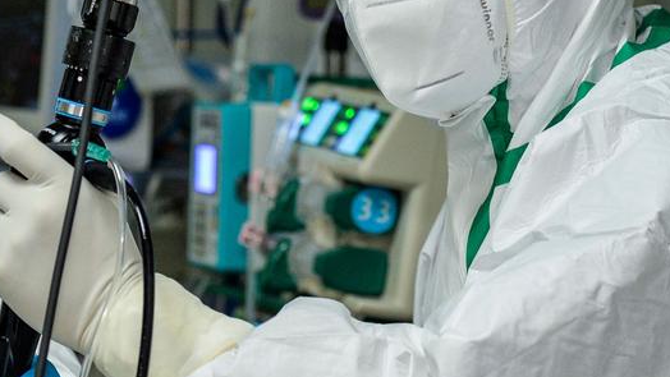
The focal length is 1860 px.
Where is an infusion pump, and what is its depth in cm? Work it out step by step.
Location: (354, 202)
Edges: (339, 299), (372, 90)
Span in the image = √((372 - 339)² + (299 - 90)²) = 212 px
Actual span ≈ 20.7 cm
Distance = focal length · actual span / span in the image = 1860 · 20.7 / 212 = 181.6 cm
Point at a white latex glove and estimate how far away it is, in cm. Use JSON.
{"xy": [87, 270], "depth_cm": 114.0}
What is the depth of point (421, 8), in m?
1.279
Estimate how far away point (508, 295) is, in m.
1.061
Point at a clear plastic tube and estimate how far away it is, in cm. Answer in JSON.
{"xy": [85, 373], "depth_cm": 113.9}
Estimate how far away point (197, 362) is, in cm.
111.5
